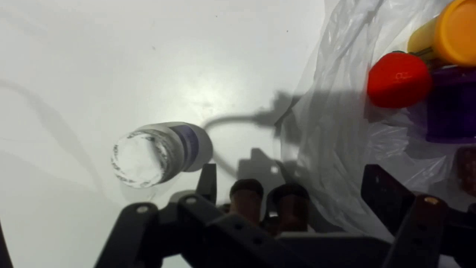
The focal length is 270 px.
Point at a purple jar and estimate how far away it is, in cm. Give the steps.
Position in the image: (452, 98)
Endpoints: (451, 67), (451, 143)
Span in pixels = 143 - 67 = 76 px
Physical span ≈ 5.8 cm
Distance = focal length × physical span / span in pixels = 270 × 5.8 / 76 = 20.6 cm
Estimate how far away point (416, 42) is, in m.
0.226
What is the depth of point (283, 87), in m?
0.254
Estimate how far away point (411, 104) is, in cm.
21.4
